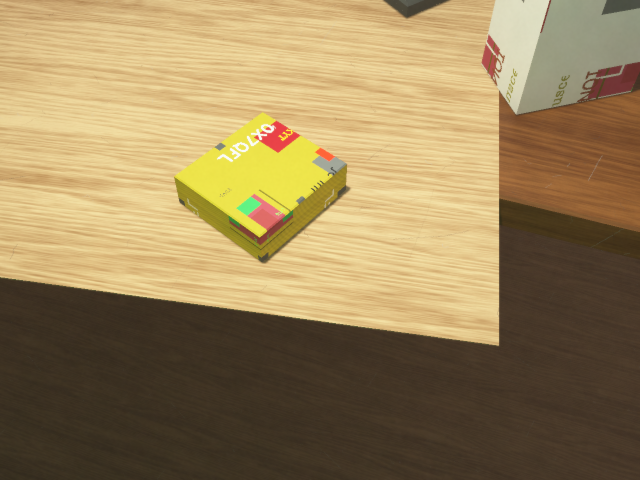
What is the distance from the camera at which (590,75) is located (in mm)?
516

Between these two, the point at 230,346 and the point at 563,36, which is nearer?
the point at 563,36

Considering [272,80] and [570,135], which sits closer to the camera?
[570,135]

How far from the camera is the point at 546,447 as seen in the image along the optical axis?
1.056 metres

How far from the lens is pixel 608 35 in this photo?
49.0cm

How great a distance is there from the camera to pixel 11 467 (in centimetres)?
103.0

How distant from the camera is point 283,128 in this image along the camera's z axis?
477 millimetres

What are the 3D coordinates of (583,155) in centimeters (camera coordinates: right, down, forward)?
(18.4, -5.9, 50.1)

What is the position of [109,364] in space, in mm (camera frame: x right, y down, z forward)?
(-333, 197, 1135)

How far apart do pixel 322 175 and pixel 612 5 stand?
8.73 inches

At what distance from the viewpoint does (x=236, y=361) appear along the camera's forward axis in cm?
114.1

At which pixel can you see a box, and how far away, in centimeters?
(261,185), 44.4 centimeters

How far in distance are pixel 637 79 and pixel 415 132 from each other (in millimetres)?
187

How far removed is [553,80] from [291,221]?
22.0 cm

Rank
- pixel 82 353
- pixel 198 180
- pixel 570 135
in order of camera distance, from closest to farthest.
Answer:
pixel 198 180 → pixel 570 135 → pixel 82 353

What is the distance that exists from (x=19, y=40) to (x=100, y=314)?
690 millimetres

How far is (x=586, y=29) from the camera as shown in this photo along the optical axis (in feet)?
1.574

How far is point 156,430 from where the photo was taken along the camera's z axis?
3.501ft
